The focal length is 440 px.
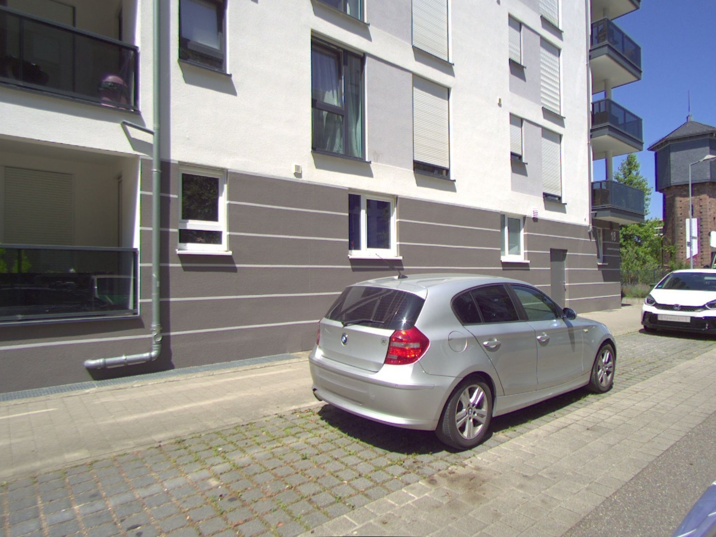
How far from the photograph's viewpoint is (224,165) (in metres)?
7.28

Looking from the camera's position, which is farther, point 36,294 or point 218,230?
point 218,230

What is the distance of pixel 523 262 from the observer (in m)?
12.8

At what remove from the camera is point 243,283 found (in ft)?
24.4

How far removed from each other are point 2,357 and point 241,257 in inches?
129

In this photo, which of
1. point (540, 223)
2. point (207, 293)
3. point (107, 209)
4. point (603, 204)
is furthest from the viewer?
point (603, 204)

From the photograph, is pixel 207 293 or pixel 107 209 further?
pixel 107 209

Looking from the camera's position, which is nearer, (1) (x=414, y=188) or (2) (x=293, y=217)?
(2) (x=293, y=217)

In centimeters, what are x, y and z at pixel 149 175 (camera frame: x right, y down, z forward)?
(-304, -131, 655)

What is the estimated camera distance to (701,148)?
156ft

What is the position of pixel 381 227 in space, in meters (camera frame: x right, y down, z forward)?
(0.52, -0.87, 9.82)

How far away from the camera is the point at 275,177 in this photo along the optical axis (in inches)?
308

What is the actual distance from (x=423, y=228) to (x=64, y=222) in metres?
6.97

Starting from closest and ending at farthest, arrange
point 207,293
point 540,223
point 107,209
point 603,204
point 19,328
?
point 19,328 < point 207,293 < point 107,209 < point 540,223 < point 603,204

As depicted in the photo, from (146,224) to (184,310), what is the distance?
132 centimetres

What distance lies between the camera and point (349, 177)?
8.90 meters

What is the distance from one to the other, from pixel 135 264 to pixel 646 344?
362 inches

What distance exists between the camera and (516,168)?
1270 cm

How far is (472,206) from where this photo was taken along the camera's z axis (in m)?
11.4

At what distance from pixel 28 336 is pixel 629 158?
105 ft

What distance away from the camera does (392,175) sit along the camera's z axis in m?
9.63

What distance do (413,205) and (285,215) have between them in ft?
10.9

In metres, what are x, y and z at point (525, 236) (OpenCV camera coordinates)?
(5.04, -0.94, 13.18)
